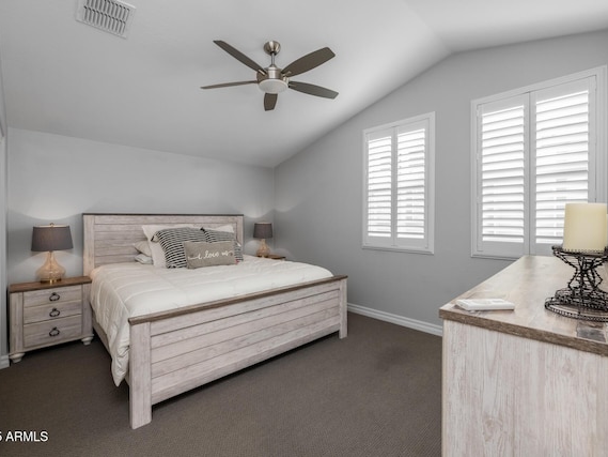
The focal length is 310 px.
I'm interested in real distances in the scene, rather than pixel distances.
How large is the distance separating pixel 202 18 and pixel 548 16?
2572 millimetres

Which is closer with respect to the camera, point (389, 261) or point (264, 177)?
point (389, 261)

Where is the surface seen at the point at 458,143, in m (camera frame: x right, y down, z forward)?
(1.57, -0.85, 3.12)

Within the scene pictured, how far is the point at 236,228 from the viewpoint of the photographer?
4.75 meters

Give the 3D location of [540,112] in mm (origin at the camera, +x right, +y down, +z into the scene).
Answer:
(2030, -989, 2623)

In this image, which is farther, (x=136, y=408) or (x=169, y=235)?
(x=169, y=235)

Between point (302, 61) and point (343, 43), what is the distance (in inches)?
32.6

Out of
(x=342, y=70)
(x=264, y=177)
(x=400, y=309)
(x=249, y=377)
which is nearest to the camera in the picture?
(x=249, y=377)

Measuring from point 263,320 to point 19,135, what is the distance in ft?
10.1

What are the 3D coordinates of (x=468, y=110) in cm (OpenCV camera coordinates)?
(164, -117, 306)

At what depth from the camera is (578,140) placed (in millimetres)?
2429

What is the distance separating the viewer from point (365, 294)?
4.02m

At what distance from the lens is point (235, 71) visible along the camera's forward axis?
2.86m

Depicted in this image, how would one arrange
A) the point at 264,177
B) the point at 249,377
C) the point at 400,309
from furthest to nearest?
the point at 264,177 > the point at 400,309 > the point at 249,377

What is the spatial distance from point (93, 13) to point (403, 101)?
9.62ft

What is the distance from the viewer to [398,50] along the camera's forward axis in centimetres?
301

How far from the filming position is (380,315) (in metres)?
3.83

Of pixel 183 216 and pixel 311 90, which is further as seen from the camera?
pixel 183 216

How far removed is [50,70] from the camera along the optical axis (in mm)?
2536

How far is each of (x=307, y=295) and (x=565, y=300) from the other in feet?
7.04

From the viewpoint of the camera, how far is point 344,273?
4.27m

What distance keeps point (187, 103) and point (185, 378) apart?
8.47ft

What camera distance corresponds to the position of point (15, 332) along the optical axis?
9.20ft
